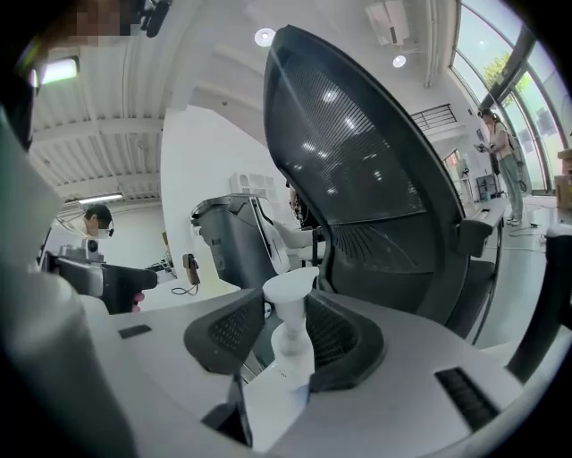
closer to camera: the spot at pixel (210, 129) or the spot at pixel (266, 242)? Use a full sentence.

Between the spot at pixel (210, 129) and the spot at pixel (266, 242), the one closer to the camera is the spot at pixel (266, 242).

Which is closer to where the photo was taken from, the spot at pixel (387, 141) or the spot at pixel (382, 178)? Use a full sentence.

In this photo, of the spot at pixel (387, 141) and the spot at pixel (382, 178), the one closer to the camera is the spot at pixel (387, 141).

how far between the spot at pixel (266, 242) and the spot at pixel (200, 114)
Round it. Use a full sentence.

The vector from the spot at pixel (266, 242) to the spot at pixel (200, 114) has a length of 296 centimeters.

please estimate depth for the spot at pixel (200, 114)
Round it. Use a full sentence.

Seen from the camera, the spot at pixel (200, 114) lies at a depth of 197 centimeters.

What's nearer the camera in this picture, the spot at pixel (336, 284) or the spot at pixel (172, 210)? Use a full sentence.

The spot at pixel (336, 284) and the spot at pixel (172, 210) differ in depth, and the closer of them is the spot at pixel (336, 284).

